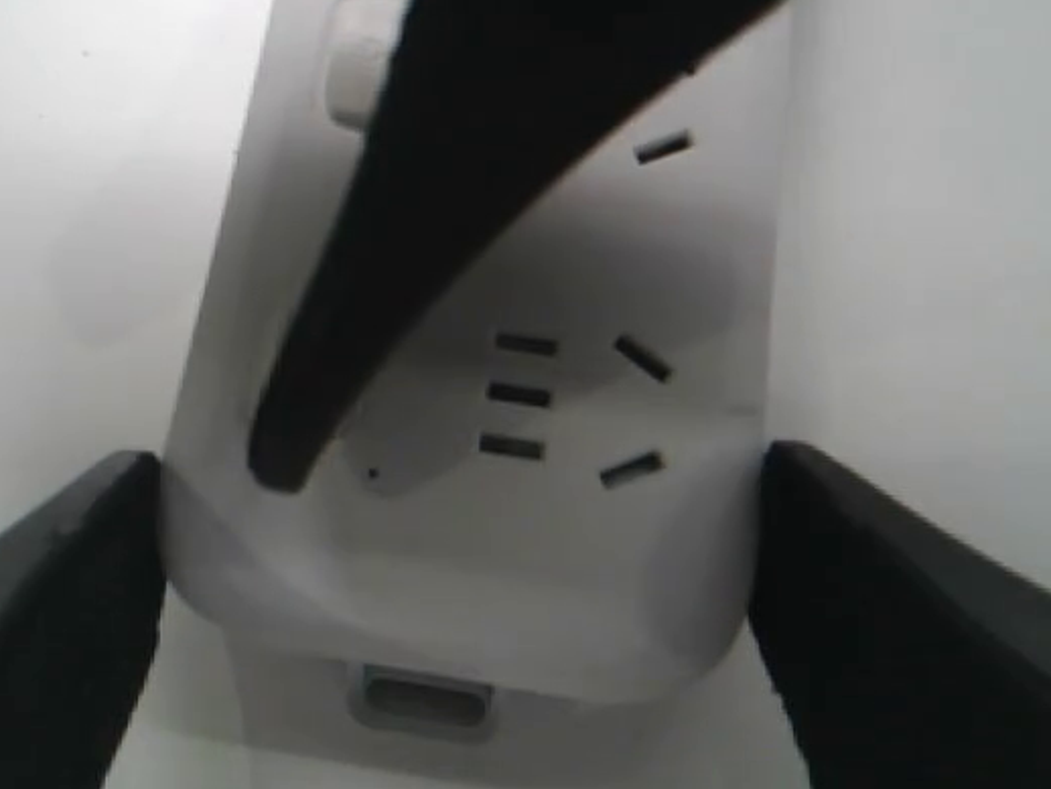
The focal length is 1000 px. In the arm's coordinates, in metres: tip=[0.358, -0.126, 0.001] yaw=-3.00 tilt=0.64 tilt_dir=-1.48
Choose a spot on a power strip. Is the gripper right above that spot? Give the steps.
Power strip: at (615, 542)
Where the gripper would land: (453, 563)
Offset right in the image ≈ 0.017 m
Offset up in the image ≈ 0.002 m
Image right, in the arm's axes = (cos(yaw), sin(yaw)) = (cos(-3.00), sin(-3.00)) = (-0.990, -0.141)
Image up, in the arm's axes = (-sin(yaw), cos(yaw)) = (0.141, -0.990)
Move = offset right * image right + offset up * image up = 0.017 * (-0.990, -0.141) + 0.002 * (0.141, -0.990) = (-0.017, -0.004) m
New position = tip + move = (0.358, -0.126) + (-0.017, -0.004) = (0.341, -0.130) m
Length of the move = sqrt((-0.017)^2 + (-0.004)^2) = 0.017 m
Lined up (within 0.02 m)? 0.017 < 0.02, so yes
